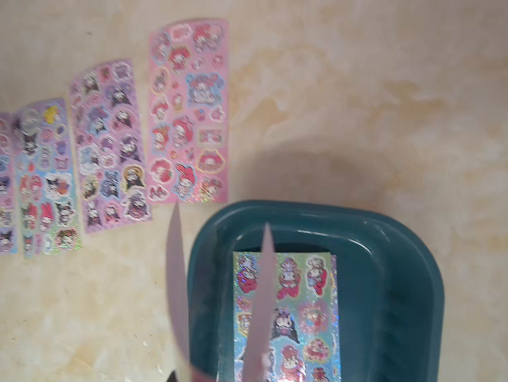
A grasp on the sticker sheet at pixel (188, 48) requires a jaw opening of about 9 centimetres.
